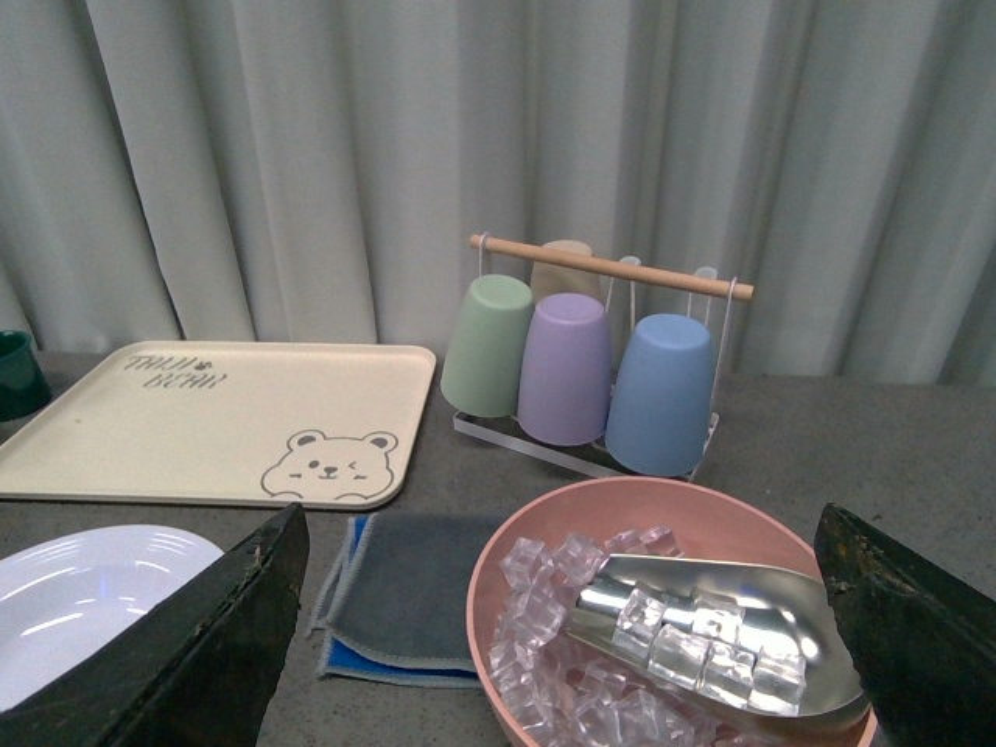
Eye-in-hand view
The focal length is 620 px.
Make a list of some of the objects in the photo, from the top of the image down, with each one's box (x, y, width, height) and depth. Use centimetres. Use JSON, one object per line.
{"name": "pastel plastic cup", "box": [529, 240, 73, 63], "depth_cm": 57.1}
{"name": "pastel plastic cup", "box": [440, 274, 94, 143], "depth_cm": 52.0}
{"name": "pastel plastic cup", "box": [518, 293, 94, 154], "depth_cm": 47.9}
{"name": "pastel plastic cup", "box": [605, 314, 109, 162], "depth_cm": 44.0}
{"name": "dark green cup", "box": [0, 330, 51, 92], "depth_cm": 63.2}
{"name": "beige bear tray", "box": [0, 342, 436, 168], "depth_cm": 61.7}
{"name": "pink bowl", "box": [467, 476, 409, 271], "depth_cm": 38.6}
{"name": "white plate", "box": [0, 524, 223, 187], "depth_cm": 41.6}
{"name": "clear ice cube", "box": [640, 524, 43, 33], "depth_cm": 38.1}
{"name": "clear ice cube", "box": [604, 529, 43, 25], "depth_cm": 38.6}
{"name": "clear ice cube", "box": [552, 532, 55, 53], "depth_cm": 36.1}
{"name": "clear ice cube", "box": [500, 537, 56, 56], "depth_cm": 35.6}
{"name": "clear ice cube", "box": [612, 584, 54, 79], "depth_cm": 31.8}
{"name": "clear ice cube", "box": [507, 588, 59, 63], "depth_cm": 33.4}
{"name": "clear ice cube", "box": [691, 591, 54, 55], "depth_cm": 31.5}
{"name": "clear ice cube", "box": [647, 624, 64, 65], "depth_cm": 30.4}
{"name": "clear ice cube", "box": [699, 641, 56, 67], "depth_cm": 29.1}
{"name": "clear ice cube", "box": [749, 651, 57, 65], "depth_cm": 28.7}

